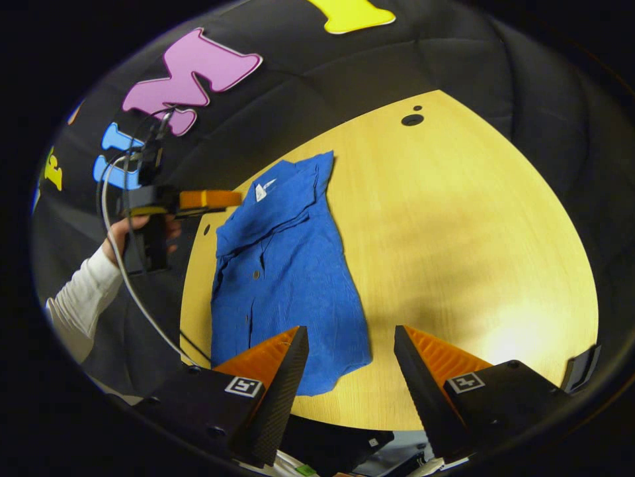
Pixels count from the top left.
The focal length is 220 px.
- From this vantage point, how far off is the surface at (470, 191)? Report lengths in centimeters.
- Depth: 23.9 cm.
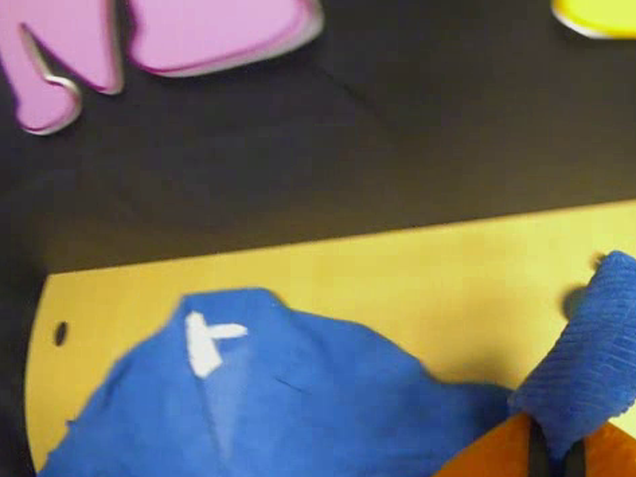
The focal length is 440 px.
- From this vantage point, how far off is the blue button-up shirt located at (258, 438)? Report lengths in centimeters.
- Depth: 41.2 cm.
